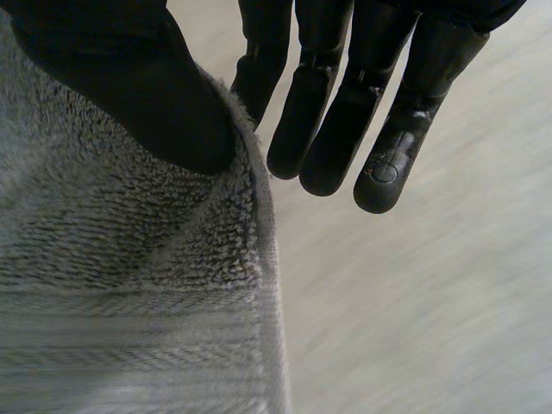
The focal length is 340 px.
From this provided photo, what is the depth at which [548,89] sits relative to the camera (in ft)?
1.87

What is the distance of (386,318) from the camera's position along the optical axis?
1.744 feet

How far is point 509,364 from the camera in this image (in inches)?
20.12

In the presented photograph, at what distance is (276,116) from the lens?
0.60 metres

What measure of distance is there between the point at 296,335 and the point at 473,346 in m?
0.27

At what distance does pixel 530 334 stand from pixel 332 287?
1.008 ft

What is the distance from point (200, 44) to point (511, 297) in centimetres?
67.6

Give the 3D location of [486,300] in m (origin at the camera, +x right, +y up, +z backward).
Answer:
(0.333, -0.151, -0.527)

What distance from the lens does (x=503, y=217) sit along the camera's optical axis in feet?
1.79

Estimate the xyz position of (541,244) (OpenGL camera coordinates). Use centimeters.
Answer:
(42.6, -6.4, -53.4)

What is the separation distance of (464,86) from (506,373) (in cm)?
46.4

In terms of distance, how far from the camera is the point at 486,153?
561 mm

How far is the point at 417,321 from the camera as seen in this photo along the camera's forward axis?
1.734 feet

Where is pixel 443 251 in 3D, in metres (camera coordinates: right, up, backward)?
(0.274, -0.076, -0.542)

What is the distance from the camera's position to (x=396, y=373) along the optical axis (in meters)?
0.52

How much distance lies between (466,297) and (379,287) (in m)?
0.14

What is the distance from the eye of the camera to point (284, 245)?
0.56 m

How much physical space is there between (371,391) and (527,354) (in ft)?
0.80
